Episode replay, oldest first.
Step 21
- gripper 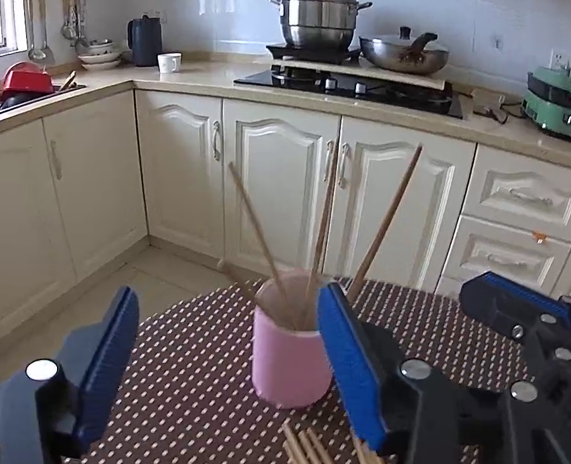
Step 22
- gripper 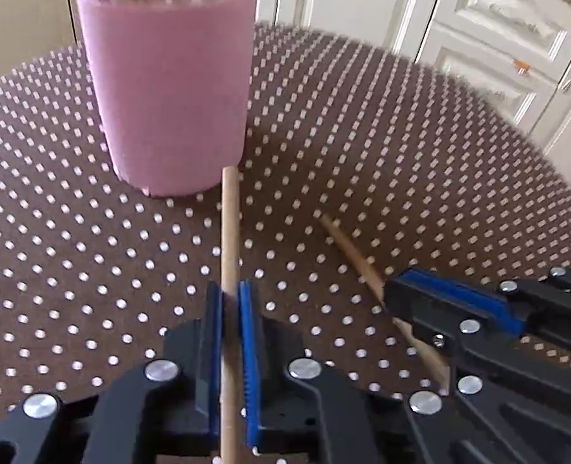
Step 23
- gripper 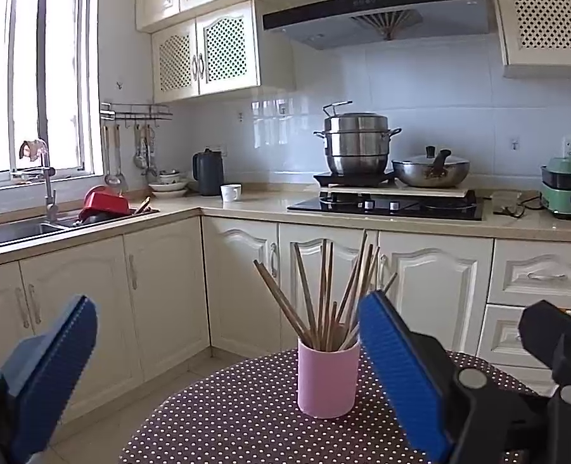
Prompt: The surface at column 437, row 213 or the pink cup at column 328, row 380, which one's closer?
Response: The pink cup at column 328, row 380

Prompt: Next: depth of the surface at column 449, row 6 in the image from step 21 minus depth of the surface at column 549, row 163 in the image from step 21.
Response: Roughly 359 mm

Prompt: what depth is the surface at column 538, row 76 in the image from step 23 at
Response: Roughly 1304 mm

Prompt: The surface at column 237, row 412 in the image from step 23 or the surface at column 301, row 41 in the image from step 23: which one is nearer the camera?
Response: The surface at column 237, row 412 in the image from step 23

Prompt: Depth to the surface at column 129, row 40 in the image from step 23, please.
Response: Roughly 1893 mm

